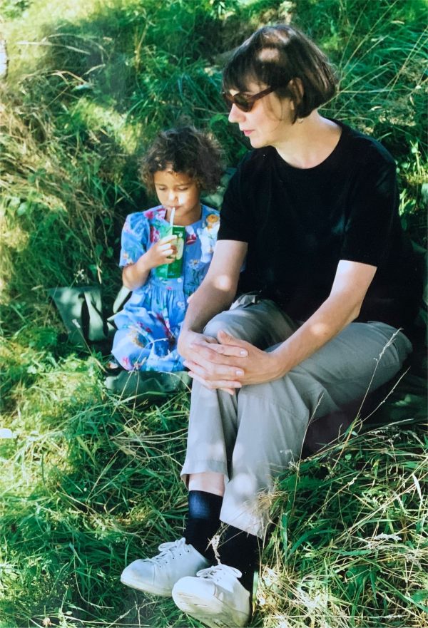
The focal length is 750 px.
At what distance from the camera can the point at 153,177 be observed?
143 inches

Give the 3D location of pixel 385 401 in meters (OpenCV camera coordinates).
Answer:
(0.66, 0.34, 2.89)

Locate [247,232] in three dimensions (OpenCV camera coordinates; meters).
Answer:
(0.14, -0.34, 3.08)

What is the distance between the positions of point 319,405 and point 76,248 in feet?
6.75

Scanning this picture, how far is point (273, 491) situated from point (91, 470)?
40.9 inches

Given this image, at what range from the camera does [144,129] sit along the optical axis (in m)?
4.24

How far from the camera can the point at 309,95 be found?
8.99 feet

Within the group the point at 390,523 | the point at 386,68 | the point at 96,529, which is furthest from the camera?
the point at 386,68

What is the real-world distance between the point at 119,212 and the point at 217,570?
234 centimetres

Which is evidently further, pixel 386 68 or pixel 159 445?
pixel 386 68

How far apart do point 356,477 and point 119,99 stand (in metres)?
2.69

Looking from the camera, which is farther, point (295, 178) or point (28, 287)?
point (28, 287)

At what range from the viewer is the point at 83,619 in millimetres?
2660

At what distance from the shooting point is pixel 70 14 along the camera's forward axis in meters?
4.47

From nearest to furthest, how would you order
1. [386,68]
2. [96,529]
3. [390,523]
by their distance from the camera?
[390,523], [96,529], [386,68]

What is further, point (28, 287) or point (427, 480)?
point (28, 287)

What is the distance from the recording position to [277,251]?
301 centimetres

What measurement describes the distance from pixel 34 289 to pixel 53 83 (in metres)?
1.25

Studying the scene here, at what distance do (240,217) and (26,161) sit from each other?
5.85 feet

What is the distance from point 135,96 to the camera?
4.29 meters

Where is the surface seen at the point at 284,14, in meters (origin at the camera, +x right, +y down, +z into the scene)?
(0.39, -1.66, 4.16)

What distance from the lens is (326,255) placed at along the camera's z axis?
114 inches

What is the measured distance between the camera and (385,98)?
3.90 meters
